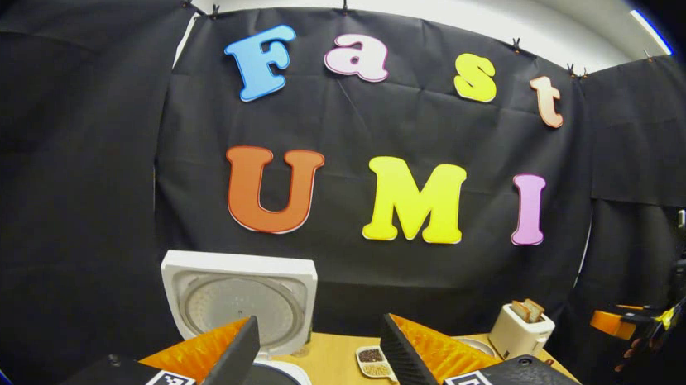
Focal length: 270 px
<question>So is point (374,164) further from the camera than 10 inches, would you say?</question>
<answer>yes</answer>
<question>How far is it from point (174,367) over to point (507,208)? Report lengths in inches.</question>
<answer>About 39.7 inches apart.</answer>
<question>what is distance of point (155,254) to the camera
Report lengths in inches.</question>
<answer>Point (155,254) sits about 29.4 inches away.</answer>
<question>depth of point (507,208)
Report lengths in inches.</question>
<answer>32.5 inches or so.</answer>
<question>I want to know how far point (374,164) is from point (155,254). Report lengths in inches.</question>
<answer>Roughly 33.6 inches.</answer>
